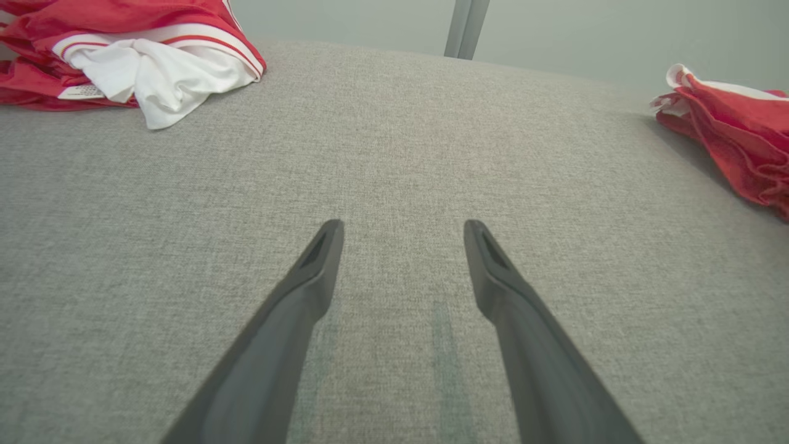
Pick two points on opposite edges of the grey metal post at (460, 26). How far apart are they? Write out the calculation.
True size ≈ 6.7 cm
Opposite edges: (450, 24), (480, 31)
Size in the image = sqrt((480 - 450)^2 + (31 - 24)^2) = 31 px
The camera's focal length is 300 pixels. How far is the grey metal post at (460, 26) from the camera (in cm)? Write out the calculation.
Distance = focal length * true size / size in the image = 300 * 6.7 / 31 = 64.8 cm
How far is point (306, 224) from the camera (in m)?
0.15
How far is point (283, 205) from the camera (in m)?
0.16
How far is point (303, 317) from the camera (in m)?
0.07
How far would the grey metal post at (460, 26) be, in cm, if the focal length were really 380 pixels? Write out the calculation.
Distance = focal length * true size / size in the image = 380 * 6.7 / 31 = 82.1 cm
